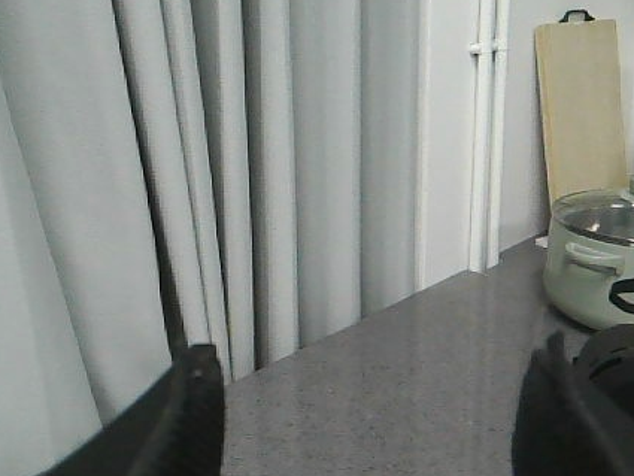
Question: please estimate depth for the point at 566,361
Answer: Close to 0.106 m.

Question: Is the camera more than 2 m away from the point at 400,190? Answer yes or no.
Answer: no

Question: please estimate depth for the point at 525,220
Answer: About 1.271 m.

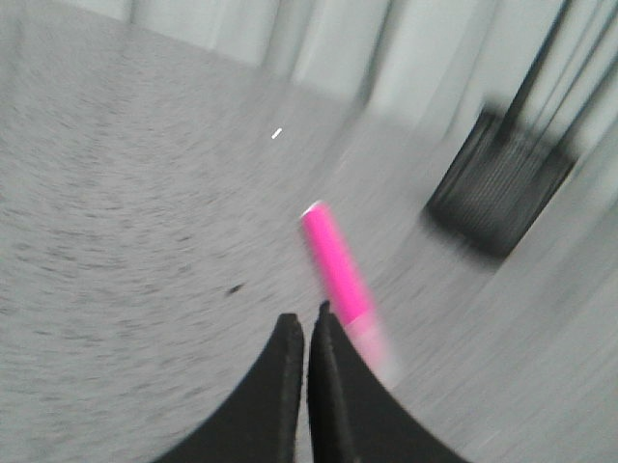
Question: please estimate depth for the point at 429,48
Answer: Close to 0.606 m.

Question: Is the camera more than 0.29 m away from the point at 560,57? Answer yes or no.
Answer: yes

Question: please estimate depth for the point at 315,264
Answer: About 0.279 m.

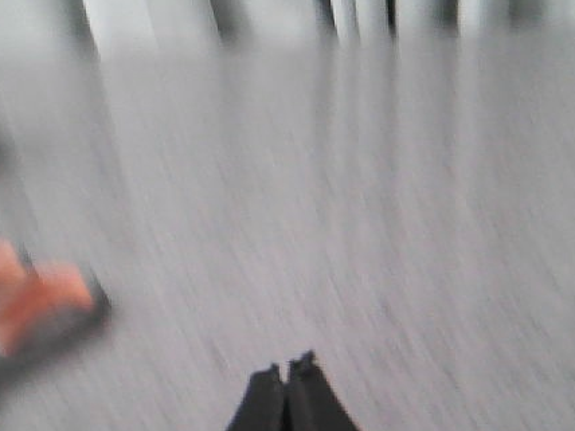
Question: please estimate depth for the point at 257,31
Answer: Close to 0.686 m.

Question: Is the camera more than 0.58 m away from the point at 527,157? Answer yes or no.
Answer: no

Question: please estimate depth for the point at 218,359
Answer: About 0.243 m.

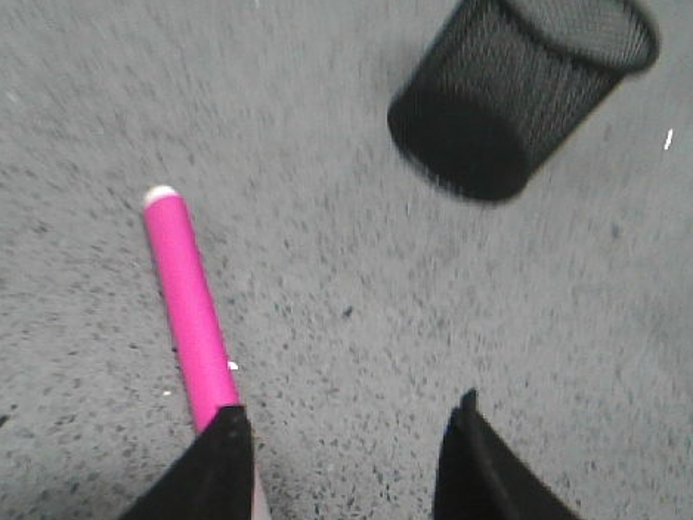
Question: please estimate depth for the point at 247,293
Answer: Close to 0.273 m.

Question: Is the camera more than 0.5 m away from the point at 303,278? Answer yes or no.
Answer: no

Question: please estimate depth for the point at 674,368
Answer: About 0.338 m.

